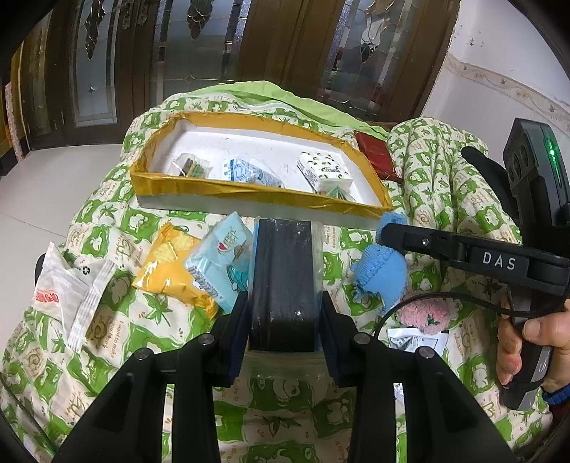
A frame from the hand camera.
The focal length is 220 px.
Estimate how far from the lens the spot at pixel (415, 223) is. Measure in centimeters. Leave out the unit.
25.8
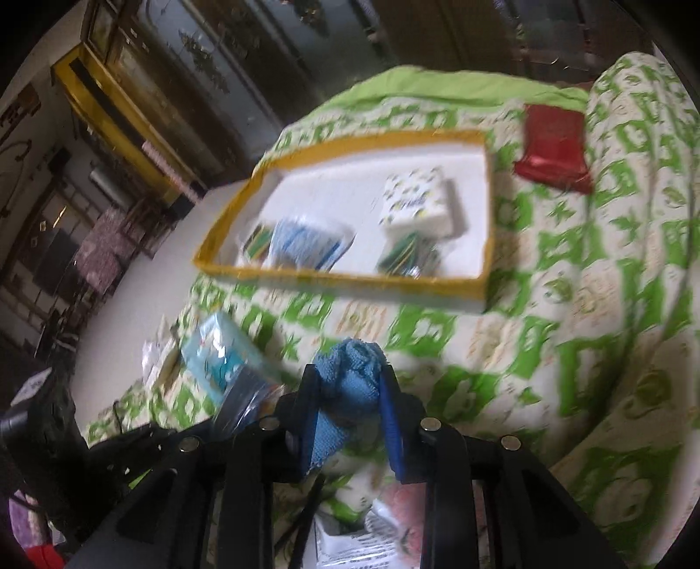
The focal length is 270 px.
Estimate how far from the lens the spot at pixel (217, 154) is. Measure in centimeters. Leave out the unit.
177.1
